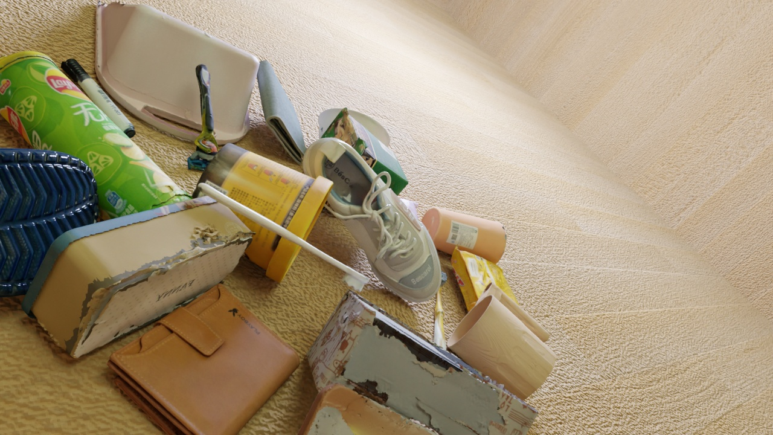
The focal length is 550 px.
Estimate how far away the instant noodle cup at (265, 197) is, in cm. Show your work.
Opposite edges: (199, 178), (309, 234)
Real size ≈ 12.7 cm
Apparent size = √((309 - 199)² + (234 - 178)²) = 123 px
Distance = focal length × real size / apparent size = 550 × 12.7 / 123 = 56.8 cm
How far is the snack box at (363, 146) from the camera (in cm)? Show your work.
Opposite edges: (320, 114), (407, 180)
Real size ≈ 15.2 cm
Apparent size = √((407 - 320)² + (180 - 114)²) = 109 px
Distance = focal length × real size / apparent size = 550 × 15.2 / 109 = 76.7 cm
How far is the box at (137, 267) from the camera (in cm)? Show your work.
Opposite edges: (27, 314), (234, 214)
Real size ≈ 18.2 cm
Apparent size = √((234 - 27)² + (314 - 214)²) = 230 px
Distance = focal length × real size / apparent size = 550 × 18.2 / 230 = 43.5 cm
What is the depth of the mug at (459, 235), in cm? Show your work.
Opposite edges: (422, 222), (506, 242)
Real size ≈ 13.4 cm
Apparent size = √((506 - 422)² + (242 - 222)²) = 86 px
Distance = focal length × real size / apparent size = 550 × 13.4 / 86 = 85.7 cm
